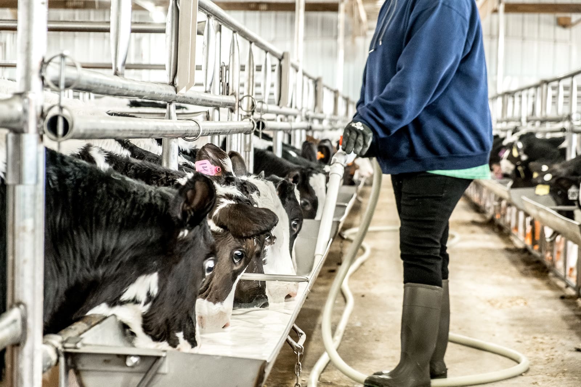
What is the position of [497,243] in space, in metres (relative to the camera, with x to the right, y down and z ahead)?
(2.31, 0.55, 7.16)

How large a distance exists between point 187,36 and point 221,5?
46.2ft

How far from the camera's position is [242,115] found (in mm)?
3279

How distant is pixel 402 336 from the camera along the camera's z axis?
101 inches

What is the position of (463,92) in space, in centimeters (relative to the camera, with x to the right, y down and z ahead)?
(67, -39, 248)

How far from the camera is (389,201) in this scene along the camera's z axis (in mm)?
11094

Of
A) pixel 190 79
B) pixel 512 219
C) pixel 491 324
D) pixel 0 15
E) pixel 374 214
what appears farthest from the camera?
pixel 0 15

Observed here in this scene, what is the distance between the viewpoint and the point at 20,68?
3.83ft

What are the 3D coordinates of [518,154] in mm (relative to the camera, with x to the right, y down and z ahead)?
(2819, -481, 7941)

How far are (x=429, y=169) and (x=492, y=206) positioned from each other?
21.5ft

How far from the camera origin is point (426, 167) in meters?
2.46

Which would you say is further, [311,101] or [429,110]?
[311,101]

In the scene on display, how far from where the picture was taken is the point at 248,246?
2020 millimetres

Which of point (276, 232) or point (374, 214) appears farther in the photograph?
point (374, 214)

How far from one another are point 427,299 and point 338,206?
2.17 meters

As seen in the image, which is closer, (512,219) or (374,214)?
(512,219)

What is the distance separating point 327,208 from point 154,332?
1.31 metres

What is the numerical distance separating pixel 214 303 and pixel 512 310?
3.04 metres

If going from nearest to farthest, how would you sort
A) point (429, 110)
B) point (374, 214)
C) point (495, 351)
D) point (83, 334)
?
point (83, 334) < point (429, 110) < point (495, 351) < point (374, 214)

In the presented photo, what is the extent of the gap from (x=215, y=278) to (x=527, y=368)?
6.41 ft

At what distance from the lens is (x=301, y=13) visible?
7.21 metres

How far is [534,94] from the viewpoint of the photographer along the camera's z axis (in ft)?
35.7

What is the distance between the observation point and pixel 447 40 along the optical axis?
2338 mm
